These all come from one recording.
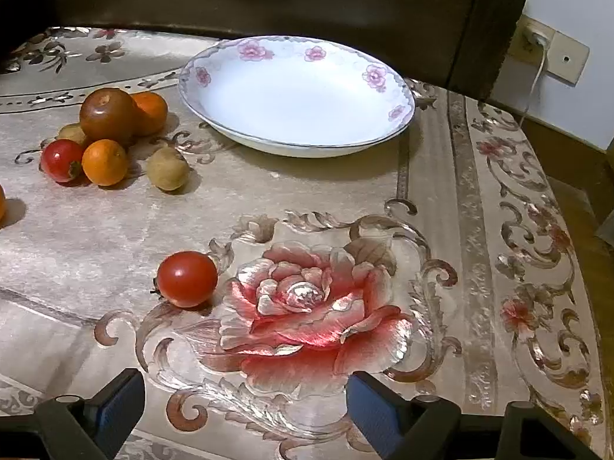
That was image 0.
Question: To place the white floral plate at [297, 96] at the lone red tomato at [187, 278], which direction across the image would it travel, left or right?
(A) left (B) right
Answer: (A)

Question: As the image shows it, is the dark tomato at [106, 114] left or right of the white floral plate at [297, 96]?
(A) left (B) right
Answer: (A)

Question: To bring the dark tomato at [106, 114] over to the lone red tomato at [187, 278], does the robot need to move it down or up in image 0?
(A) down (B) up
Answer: (A)

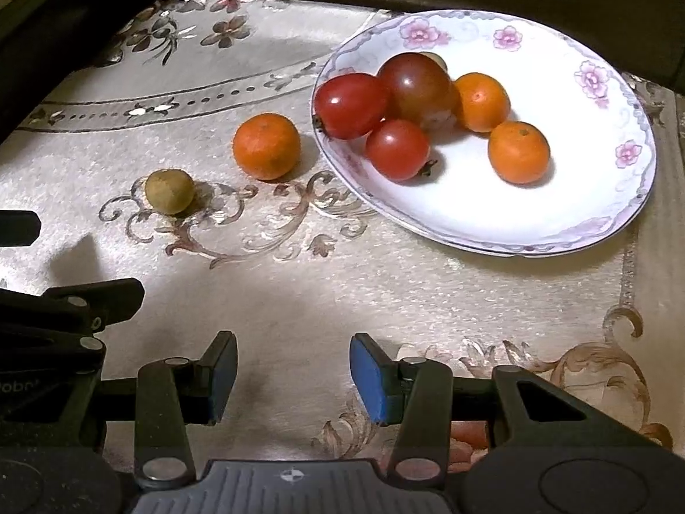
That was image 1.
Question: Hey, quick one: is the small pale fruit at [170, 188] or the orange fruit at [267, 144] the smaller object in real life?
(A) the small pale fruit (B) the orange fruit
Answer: (A)

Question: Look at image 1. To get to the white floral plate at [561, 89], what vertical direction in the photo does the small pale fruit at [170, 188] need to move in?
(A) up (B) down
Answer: (A)

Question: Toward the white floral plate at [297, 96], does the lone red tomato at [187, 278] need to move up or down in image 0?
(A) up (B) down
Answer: (A)

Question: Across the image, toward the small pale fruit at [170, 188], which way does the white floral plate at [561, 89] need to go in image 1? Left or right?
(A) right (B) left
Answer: (B)

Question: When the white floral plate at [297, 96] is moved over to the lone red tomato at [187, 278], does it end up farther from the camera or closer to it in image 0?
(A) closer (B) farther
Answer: (A)

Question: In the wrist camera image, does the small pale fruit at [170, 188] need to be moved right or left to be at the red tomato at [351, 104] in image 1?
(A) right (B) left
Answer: (A)

